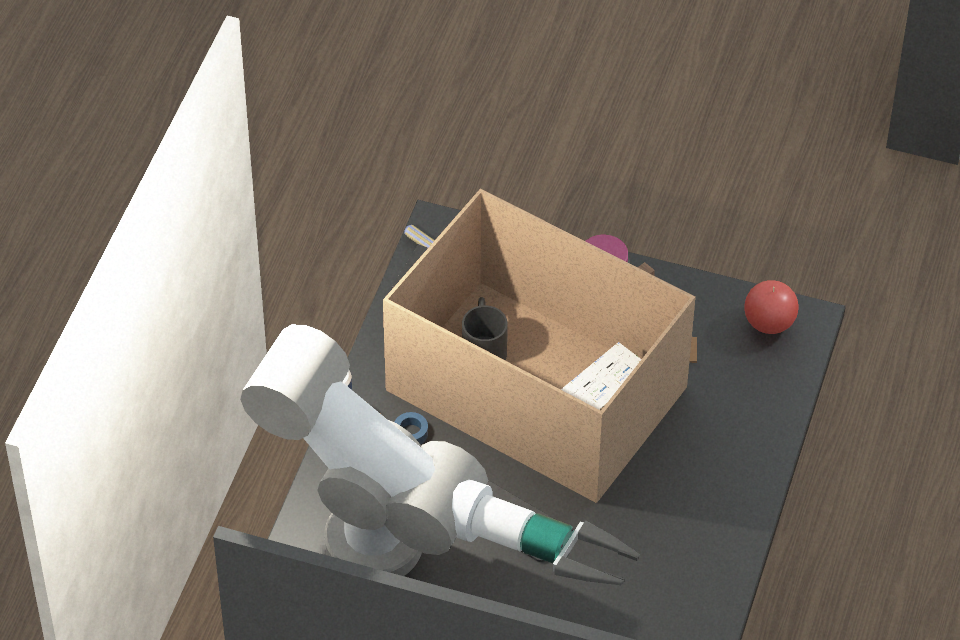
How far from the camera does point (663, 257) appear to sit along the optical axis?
224.34 inches

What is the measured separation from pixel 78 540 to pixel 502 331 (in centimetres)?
71.7

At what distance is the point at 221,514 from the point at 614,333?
3.213ft

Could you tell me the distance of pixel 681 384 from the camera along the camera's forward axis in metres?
4.643

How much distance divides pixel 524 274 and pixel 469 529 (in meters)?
0.563

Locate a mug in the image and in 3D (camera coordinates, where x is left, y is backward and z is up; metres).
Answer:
(486, 328), at (-0.010, -4.710, -0.013)

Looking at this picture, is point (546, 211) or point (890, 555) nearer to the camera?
point (890, 555)

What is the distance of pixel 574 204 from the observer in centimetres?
577.8

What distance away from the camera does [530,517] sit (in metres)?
4.267

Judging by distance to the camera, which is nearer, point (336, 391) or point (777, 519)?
point (336, 391)

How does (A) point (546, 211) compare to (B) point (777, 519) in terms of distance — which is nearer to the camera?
(B) point (777, 519)

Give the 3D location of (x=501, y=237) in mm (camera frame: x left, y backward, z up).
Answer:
(-33, -4678, 126)

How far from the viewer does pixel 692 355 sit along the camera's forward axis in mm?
4707

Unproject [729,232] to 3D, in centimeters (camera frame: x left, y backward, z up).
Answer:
(-46.8, -573.7, 16.4)

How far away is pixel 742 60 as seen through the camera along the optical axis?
6.012 m

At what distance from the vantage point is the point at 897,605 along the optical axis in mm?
5221

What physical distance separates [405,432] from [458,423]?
0.286 metres

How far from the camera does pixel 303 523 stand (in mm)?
4515
